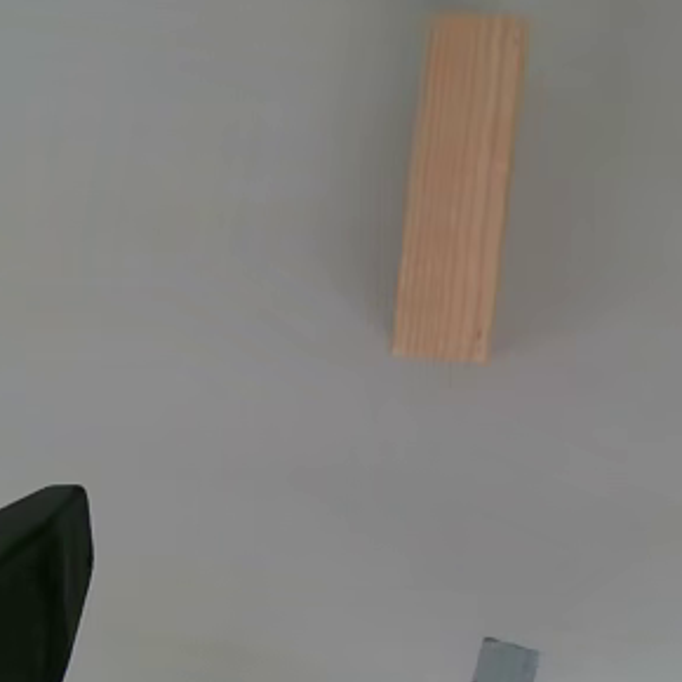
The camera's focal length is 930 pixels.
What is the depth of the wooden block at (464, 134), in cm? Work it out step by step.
Physical span ≈ 12.1 cm
Opposite edges: (438, 357), (479, 14)
Span in pixels = √((479 − 438)² + (357 − 14)²) = 345 px
Depth = focal length × physical span / span in pixels = 930 × 12.1 / 345 = 32.6 cm
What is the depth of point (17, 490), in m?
0.416
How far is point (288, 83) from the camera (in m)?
0.399
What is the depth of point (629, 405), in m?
0.380
